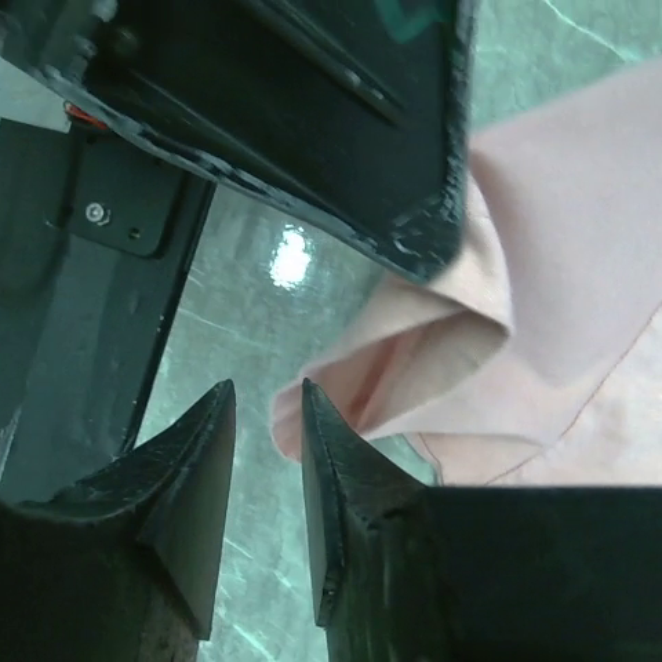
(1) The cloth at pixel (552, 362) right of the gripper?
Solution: Yep
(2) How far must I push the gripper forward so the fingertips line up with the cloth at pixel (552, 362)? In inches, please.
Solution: 2.3
